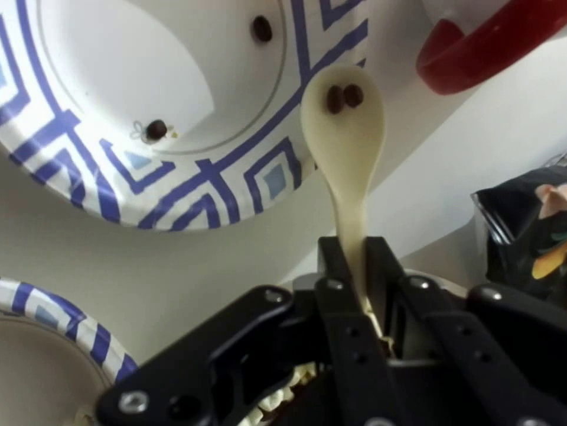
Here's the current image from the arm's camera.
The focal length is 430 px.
Question: How far back from the lens is the spot at (507, 252) in cm?
Answer: Depth: 19.3 cm.

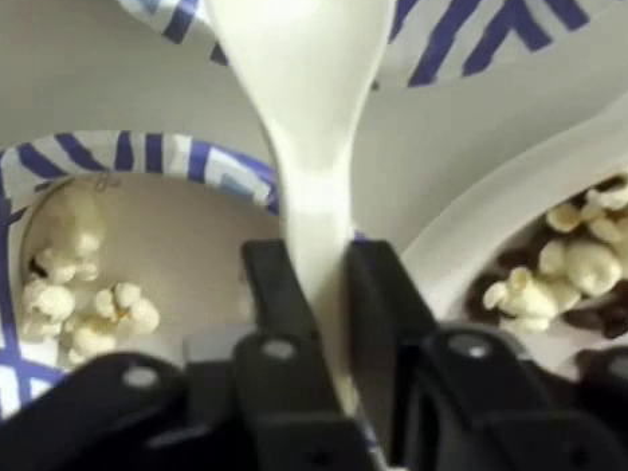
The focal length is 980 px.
Question: How far back from the lens is the pale spoon @ (295, 16) in cm?
Answer: Depth: 17.7 cm.

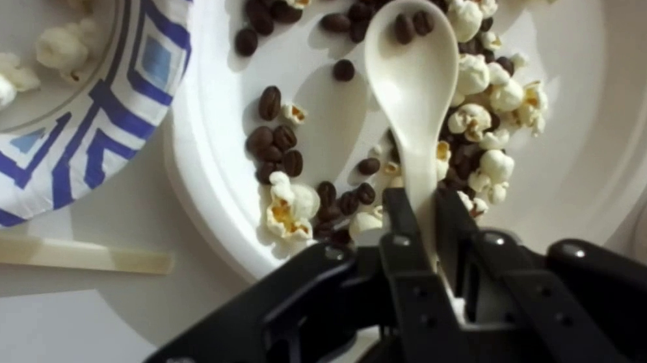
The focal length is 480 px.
Question: How far back from the lens is the blue-patterned bowl @ (142, 67) in cm?
Answer: Depth: 14.0 cm.

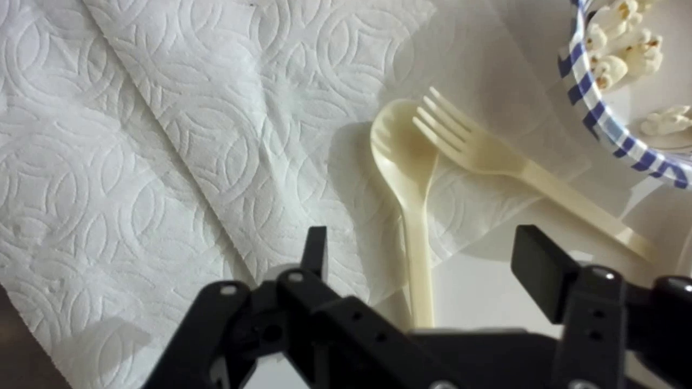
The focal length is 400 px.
Question: How far back from the lens is the spot at (351, 47) in cm?
Answer: Depth: 21.5 cm.

